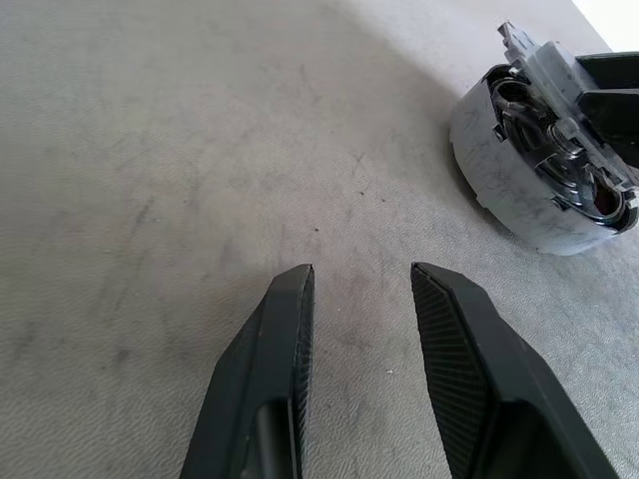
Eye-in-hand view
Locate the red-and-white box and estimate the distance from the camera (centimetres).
The camera can't see the red-and-white box from here.
What's the distance from my viewpoint to point <535, 46>? I need it in centimetres.
Close to 18.2 centimeters.
Say the depth of the housing seen at <509, 169>. I need it in centimetres.
Roughly 15.9 centimeters.
From this vantage point, how far off is point <507, 247>? I need it in centimetres.
Somewhere near 17.1 centimeters.
